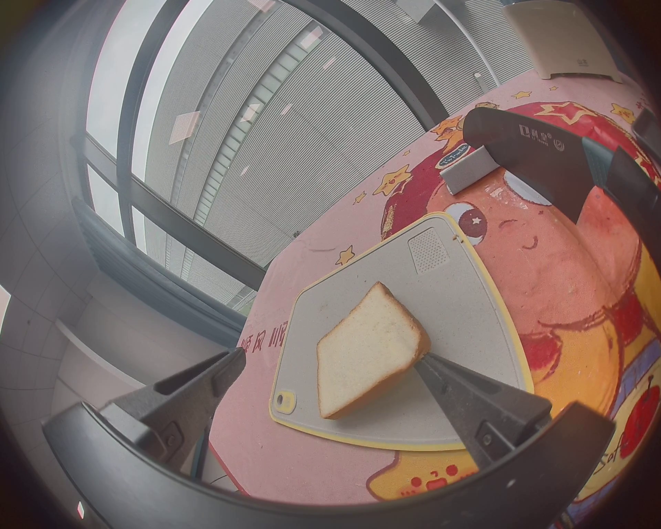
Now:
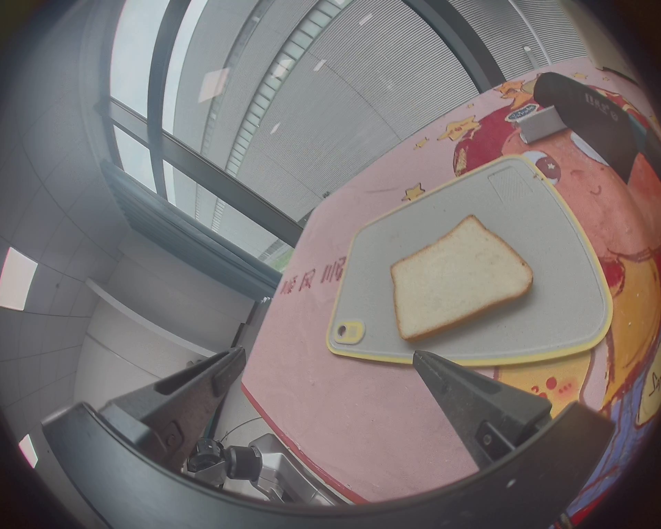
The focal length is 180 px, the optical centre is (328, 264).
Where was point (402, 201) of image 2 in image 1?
[335, 265]
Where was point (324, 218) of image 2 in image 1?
[277, 274]
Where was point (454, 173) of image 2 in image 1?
[380, 235]
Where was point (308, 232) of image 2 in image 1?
[263, 289]
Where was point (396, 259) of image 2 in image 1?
[323, 331]
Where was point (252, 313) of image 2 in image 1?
hidden
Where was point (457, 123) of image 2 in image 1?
[392, 174]
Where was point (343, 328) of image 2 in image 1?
[281, 397]
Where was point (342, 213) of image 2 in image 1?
[290, 271]
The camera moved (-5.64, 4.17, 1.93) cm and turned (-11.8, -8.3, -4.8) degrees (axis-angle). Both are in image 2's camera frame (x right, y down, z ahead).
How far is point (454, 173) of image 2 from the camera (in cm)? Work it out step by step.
In image 1: (380, 235)
Lens distortion: too large to triangulate
Estimated depth: about 18.7 cm
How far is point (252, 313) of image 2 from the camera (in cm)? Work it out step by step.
In image 1: hidden, so can't triangulate
Estimated depth: about 310.8 cm
